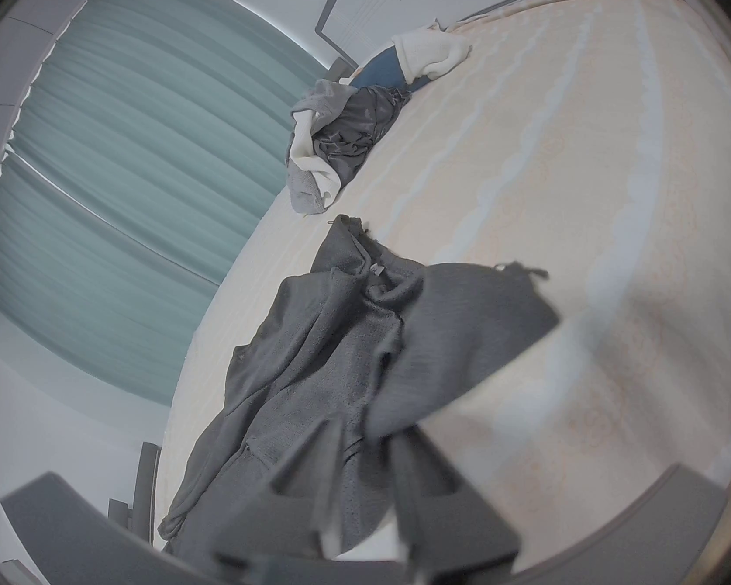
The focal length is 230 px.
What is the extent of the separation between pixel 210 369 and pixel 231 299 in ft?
0.765

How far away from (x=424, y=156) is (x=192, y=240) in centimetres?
169.5

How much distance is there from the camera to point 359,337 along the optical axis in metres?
0.140

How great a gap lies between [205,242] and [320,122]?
150.0cm

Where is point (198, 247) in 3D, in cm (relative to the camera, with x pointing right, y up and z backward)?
(-117.5, 32.2, -134.1)

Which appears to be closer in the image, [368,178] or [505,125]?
[505,125]

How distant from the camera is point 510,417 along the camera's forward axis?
0.214 feet

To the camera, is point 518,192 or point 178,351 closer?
point 518,192

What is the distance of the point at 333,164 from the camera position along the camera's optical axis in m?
0.303

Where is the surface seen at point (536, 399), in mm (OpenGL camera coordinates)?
(59, -37, -62)

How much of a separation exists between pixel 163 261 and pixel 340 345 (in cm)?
183.1

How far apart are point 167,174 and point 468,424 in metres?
1.825

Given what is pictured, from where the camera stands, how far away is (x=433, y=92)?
0.276 metres

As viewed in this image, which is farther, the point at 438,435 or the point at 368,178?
the point at 368,178

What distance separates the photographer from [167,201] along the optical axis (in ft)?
3.677

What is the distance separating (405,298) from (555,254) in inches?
3.20

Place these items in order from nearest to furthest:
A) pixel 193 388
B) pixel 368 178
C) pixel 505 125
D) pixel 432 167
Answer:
pixel 505 125
pixel 432 167
pixel 368 178
pixel 193 388

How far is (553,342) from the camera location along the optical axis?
6.6 centimetres

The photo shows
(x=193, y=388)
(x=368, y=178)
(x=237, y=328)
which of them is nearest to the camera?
(x=368, y=178)

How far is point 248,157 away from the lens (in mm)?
1237

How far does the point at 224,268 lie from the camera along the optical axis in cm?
148.4

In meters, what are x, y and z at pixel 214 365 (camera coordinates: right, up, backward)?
(-0.327, -0.157, -0.420)

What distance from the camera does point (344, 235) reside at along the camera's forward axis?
191 mm
